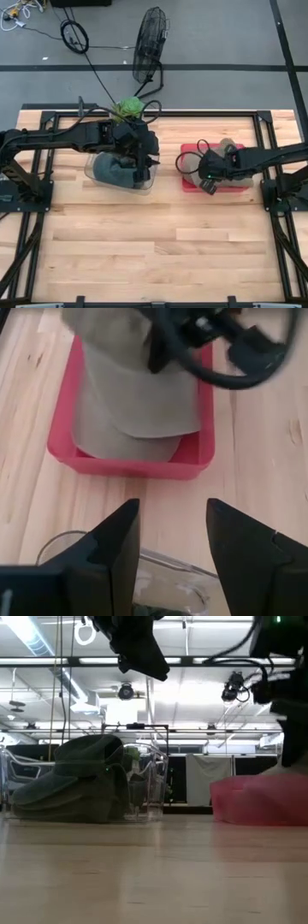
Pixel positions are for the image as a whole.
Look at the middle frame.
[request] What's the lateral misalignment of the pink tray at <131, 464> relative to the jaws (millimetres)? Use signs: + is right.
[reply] -32
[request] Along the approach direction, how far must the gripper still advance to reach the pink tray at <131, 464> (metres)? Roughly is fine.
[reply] 0.20
